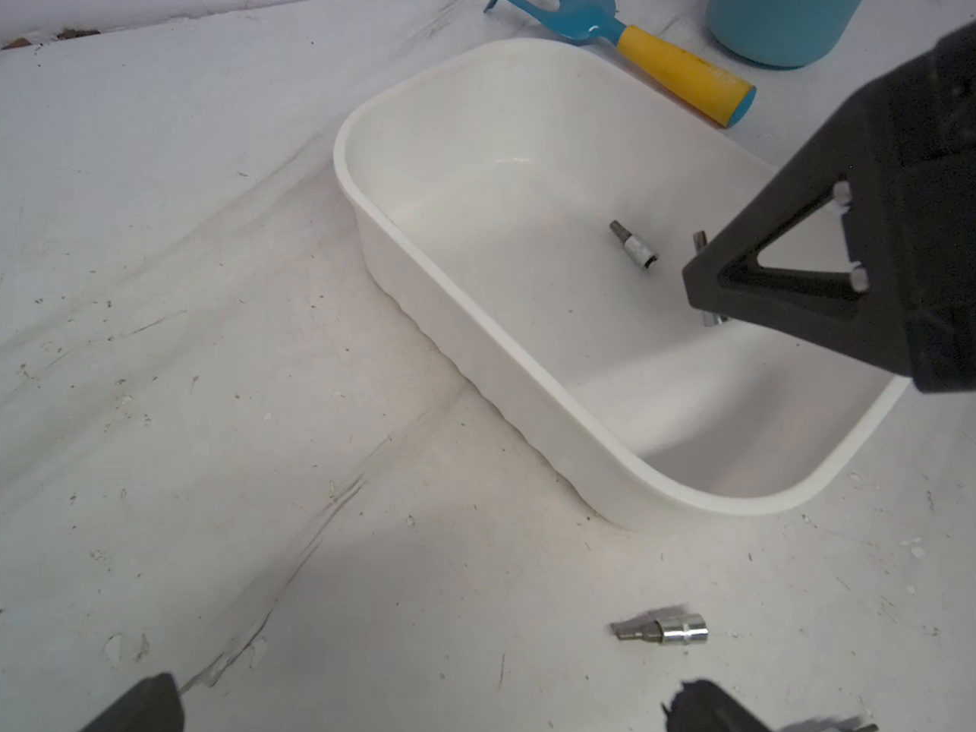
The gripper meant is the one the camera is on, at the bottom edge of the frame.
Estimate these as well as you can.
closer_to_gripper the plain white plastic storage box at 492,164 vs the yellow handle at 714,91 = The plain white plastic storage box
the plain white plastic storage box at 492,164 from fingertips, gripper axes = 3.8 cm to the right, 7.6 cm up, 28.9 cm forward
